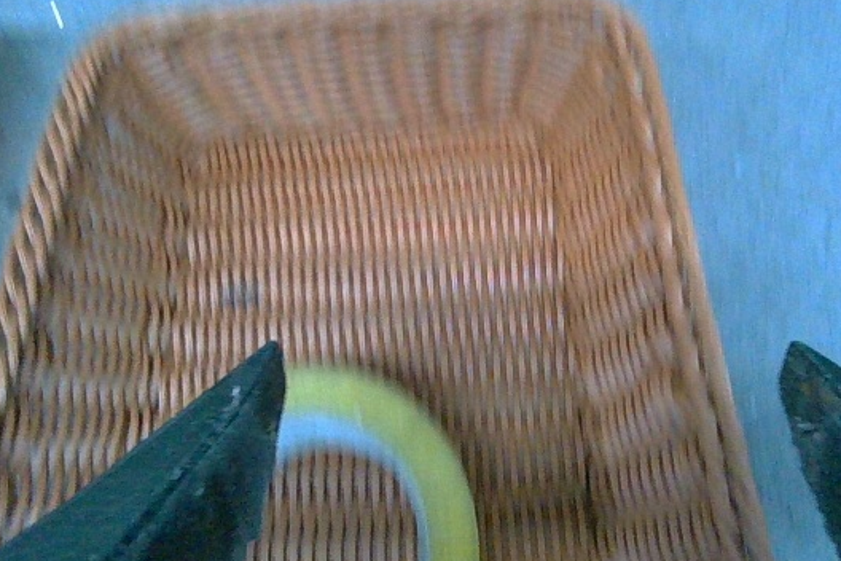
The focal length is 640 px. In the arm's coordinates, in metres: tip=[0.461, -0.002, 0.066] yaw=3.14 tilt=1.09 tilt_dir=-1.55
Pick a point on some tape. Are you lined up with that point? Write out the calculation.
Tape: pixel (437, 480)
Spot straight below the gripper: (505, 503)
Error right in the picture ~ -0.021 m
Error up in the picture ~ -0.001 m
Picture right, in the arm's axes = (cos(yaw), sin(yaw)) = (cos(3.14), sin(3.14)) = (-1.000, 0.002)
Picture up, in the arm's axes = (-sin(yaw), cos(yaw)) = (-0.002, -1.000)
Move = error right * picture right + error up * picture up = -0.021 * (-1.000, 0.002) + (-0.001) * (-0.002, -1.000) = (0.021, 0.001) m
Target = tip + move = (0.461, -0.002) + (0.021, 0.001) = (0.482, -0.001) m
Length of the move = sqrt(0.021**2 + 0.001**2) = 0.021 m
Lined up (within 0.02 m)? 0.021 >= 0.02, so no
